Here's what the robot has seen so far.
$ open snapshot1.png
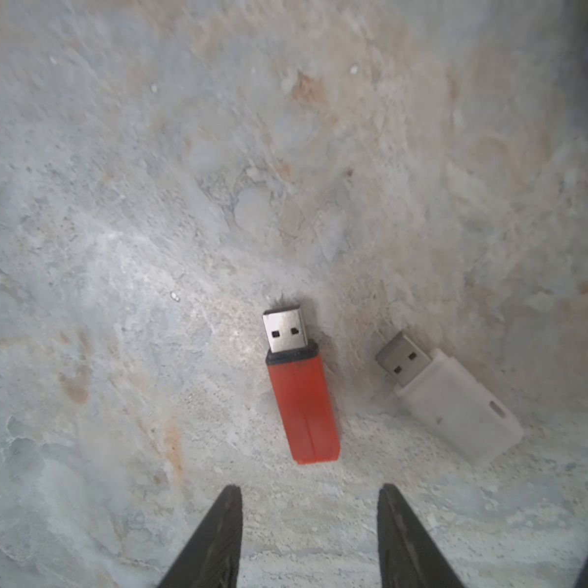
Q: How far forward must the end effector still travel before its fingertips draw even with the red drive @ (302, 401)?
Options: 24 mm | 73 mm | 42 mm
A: 24 mm
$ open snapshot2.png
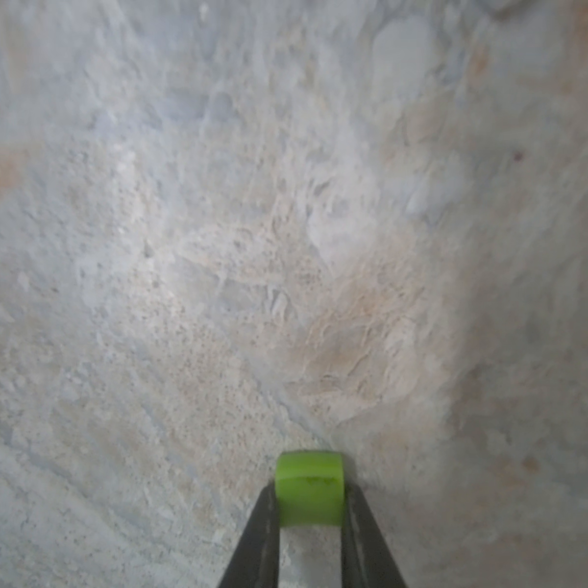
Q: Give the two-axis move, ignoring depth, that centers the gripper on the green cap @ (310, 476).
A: 0 mm left, 13 mm up.
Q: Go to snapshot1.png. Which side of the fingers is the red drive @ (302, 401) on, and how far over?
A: 3 mm left.
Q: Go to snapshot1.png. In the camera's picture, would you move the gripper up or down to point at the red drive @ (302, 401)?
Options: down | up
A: up
